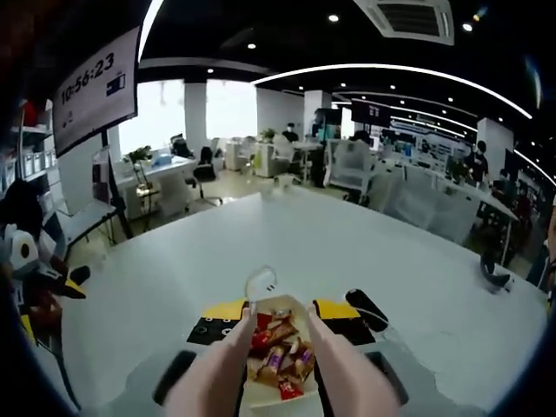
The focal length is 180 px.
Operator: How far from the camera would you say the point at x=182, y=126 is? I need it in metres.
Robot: 3.75 m
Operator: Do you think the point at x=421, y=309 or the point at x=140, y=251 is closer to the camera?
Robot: the point at x=421, y=309
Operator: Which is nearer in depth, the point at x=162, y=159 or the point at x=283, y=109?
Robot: the point at x=162, y=159
